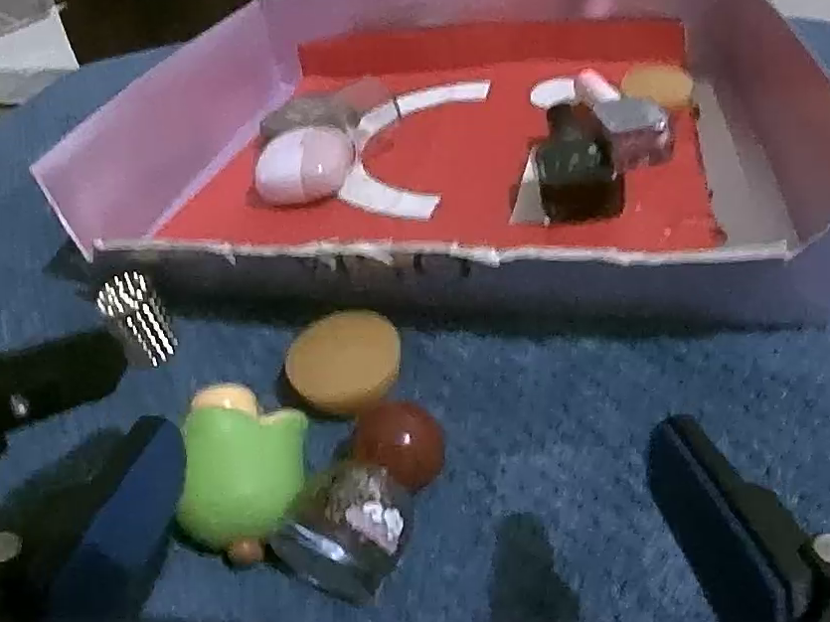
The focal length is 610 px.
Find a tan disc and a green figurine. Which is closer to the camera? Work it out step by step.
Tan disc: at (341, 363), depth ~ 18.7 cm
Green figurine: at (242, 457), depth ~ 14.8 cm
Compare the depths: 14.8 < 18.7
Answer: green figurine
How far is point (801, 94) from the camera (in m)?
0.20
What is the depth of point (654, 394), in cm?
17.2
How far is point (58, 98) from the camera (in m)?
0.56
